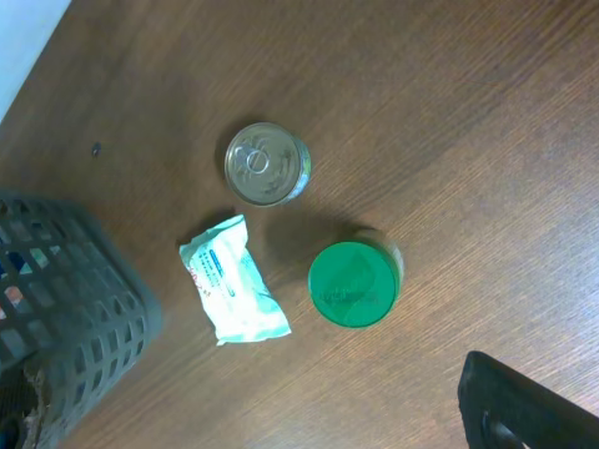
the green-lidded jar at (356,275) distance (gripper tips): 21.4 centimeters
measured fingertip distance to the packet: 29.2 centimeters
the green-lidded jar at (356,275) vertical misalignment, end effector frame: 8.6 centimeters down
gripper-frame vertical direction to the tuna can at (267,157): down
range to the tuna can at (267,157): 36.7 centimeters
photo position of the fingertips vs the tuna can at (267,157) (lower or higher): lower
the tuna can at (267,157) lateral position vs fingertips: 0.7 centimeters right
